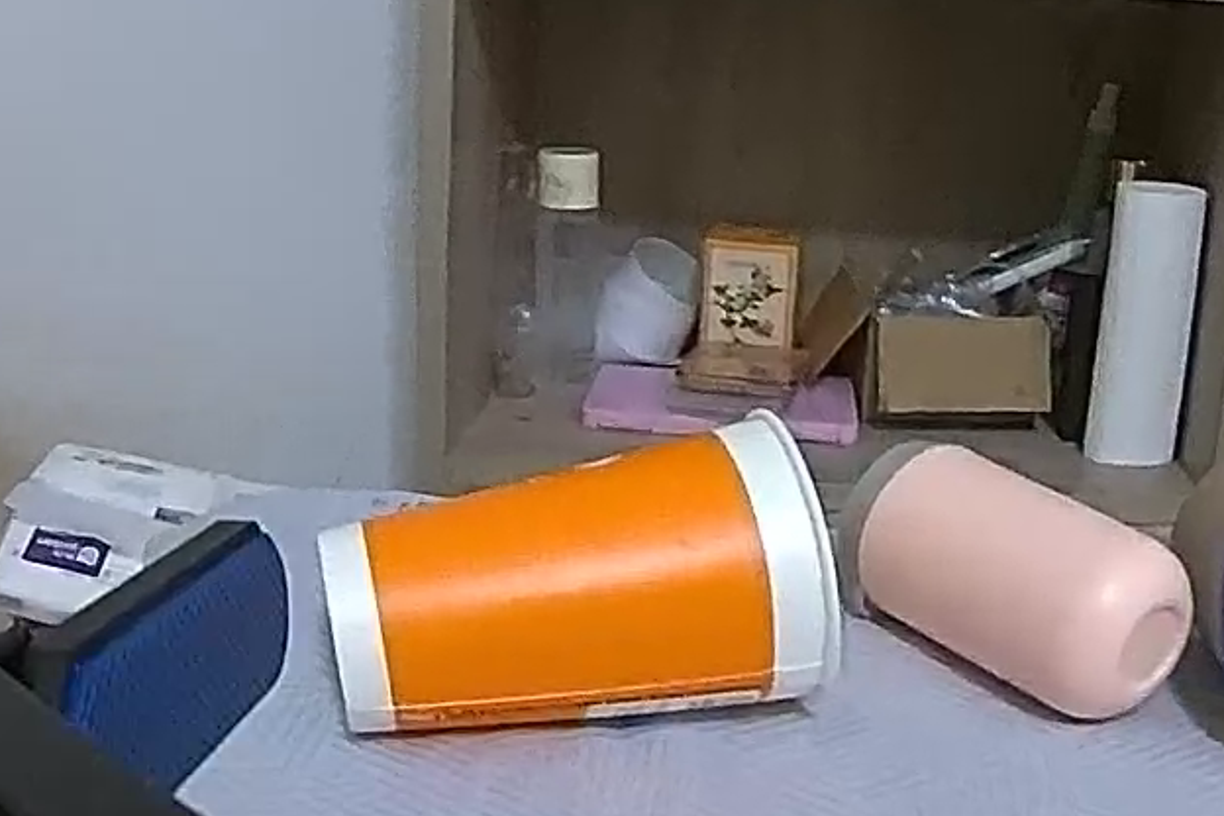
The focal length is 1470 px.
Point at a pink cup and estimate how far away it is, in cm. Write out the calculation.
Position in the image: (987, 563)
Edge pixels: (973, 664), (1058, 494)
Size in pixels = sqrt((1058 - 973)^2 + (664 - 494)^2) = 190 px
Real size ≈ 6.0 cm
Depth = focal length * real size / size in pixels = 1470 * 6.0 / 190 = 46.4 cm
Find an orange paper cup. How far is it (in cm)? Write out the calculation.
Position in the image: (648, 581)
Edge pixels: (331, 637), (829, 547)
Size in pixels = sqrt((829 - 331)^2 + (637 - 547)^2) = 506 px
Real size ≈ 13.9 cm
Depth = focal length * real size / size in pixels = 1470 * 13.9 / 506 = 40.4 cm
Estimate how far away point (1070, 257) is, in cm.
103.2
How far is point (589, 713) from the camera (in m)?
0.399
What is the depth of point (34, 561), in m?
0.948
